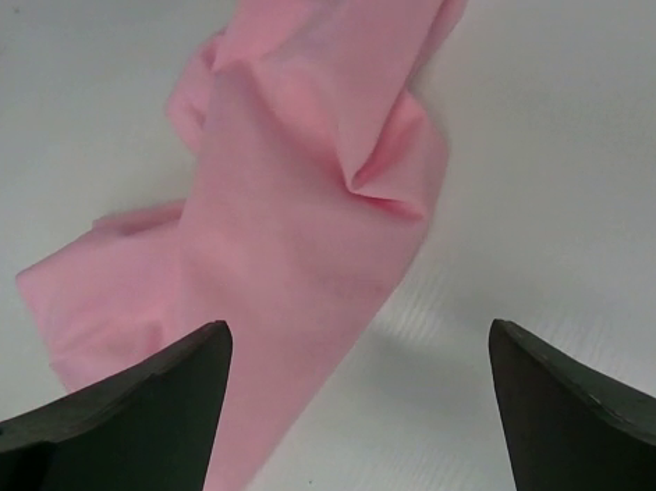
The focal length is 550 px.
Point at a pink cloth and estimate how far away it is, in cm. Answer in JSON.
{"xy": [297, 230], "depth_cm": 31.3}
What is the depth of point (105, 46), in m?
0.374
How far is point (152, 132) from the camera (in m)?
0.360
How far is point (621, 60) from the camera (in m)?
0.312
